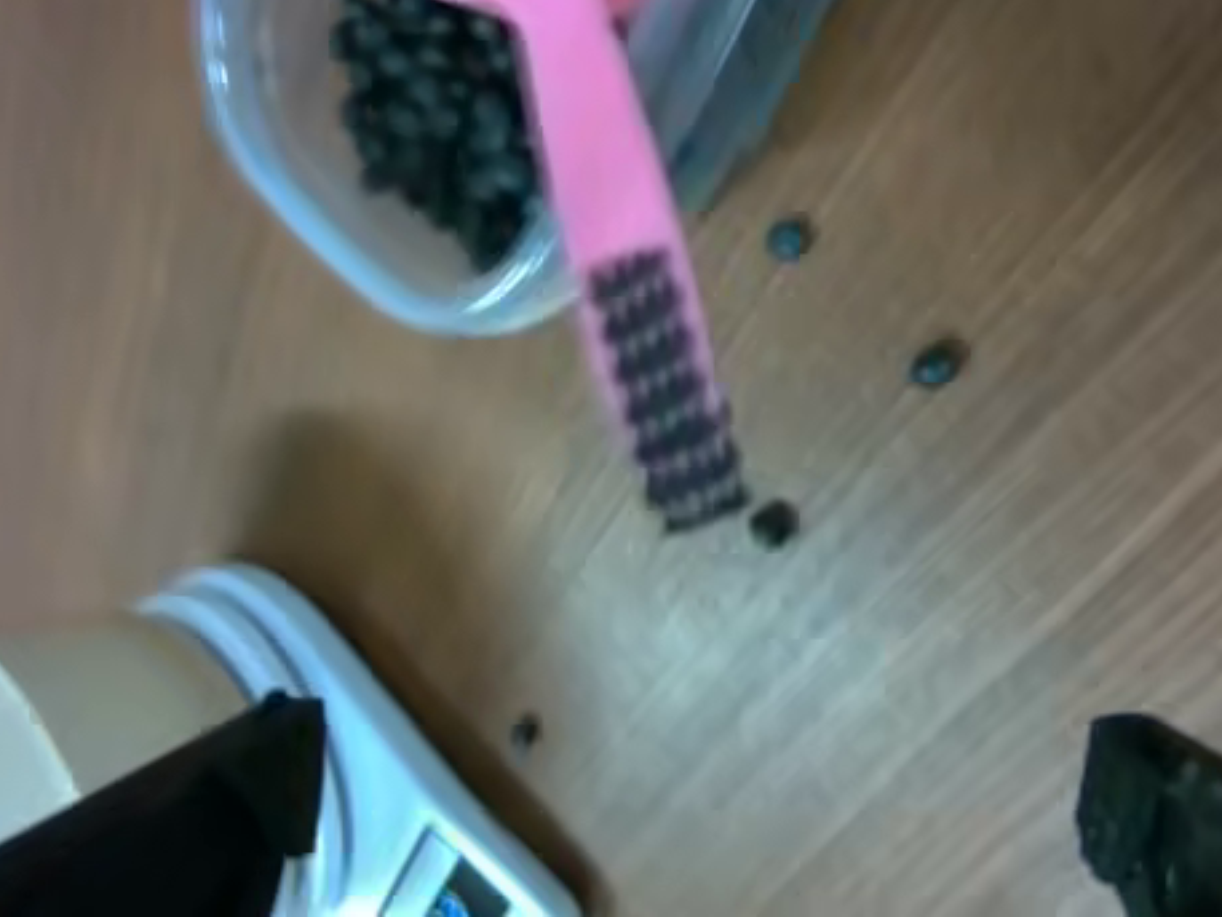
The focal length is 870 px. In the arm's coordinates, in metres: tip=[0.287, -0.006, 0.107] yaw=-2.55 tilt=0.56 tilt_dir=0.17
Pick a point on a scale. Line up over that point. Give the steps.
Scale: at (354, 731)
Where the gripper would land: (969, 497)
Gap right in the image ≈ -0.196 m
Gap up in the image ≈ -0.108 m
Image right, in the arm's axes = (cos(yaw), sin(yaw)) = (cos(-2.55), sin(-2.55)) = (-0.830, -0.558)
Image up, in the arm's axes = (-sin(yaw), cos(yaw)) = (0.558, -0.830)
Move = gap right × image right + gap up × image up = -0.196 × (-0.830, -0.558) + (-0.108) × (0.558, -0.830) = (0.102, 0.199) m
Target = tip + move = (0.287, -0.006) + (0.102, 0.199) = (0.389, 0.193) m
Distance to move = √(0.102² + 0.199²) = 0.224 m
Lined up before the move (within 0.02 m)? 0.224 ≥ 0.02, so no
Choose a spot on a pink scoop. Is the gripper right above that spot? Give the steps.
Pink scoop: at (594, 140)
Where the gripper would land: (969, 497)
Gap right in the image ≈ -0.037 m
Gap up in the image ≈ 0.070 m
Image right, in the arm's axes = (cos(yaw), sin(yaw)) = (cos(-2.55), sin(-2.55)) = (-0.830, -0.558)
Image up, in the arm's axes = (-sin(yaw), cos(yaw)) = (0.558, -0.830)
Move = gap right × image right + gap up × image up = -0.037 × (-0.830, -0.558) + 0.070 × (0.558, -0.830) = (0.070, -0.037) m
Target = tip + move = (0.287, -0.006) + (0.070, -0.037) = (0.357, -0.043) m
Distance to move = √(0.070² + (-0.037)²) = 0.079 m
Lined up (within 0.02 m)? 0.079 ≥ 0.02, so no
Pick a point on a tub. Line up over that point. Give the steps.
Tub: at (437, 260)
Where the gripper would land: (969, 497)
Gap right in the image ≈ -0.097 m
Gap up in the image ≈ 0.052 m
Image right, in the arm's axes = (cos(yaw), sin(yaw)) = (cos(-2.55), sin(-2.55)) = (-0.830, -0.558)
Image up, in the arm's axes = (-sin(yaw), cos(yaw)) = (0.558, -0.830)
Move = gap right × image right + gap up × image up = -0.097 × (-0.830, -0.558) + 0.052 × (0.558, -0.830) = (0.110, 0.011) m
Target = tip + move = (0.287, -0.006) + (0.110, 0.011) = (0.397, 0.005) m
Distance to move = √(0.110² + 0.011²) = 0.111 m
Lined up before the move (within 0.02 m)? 0.111 ≥ 0.02, so no
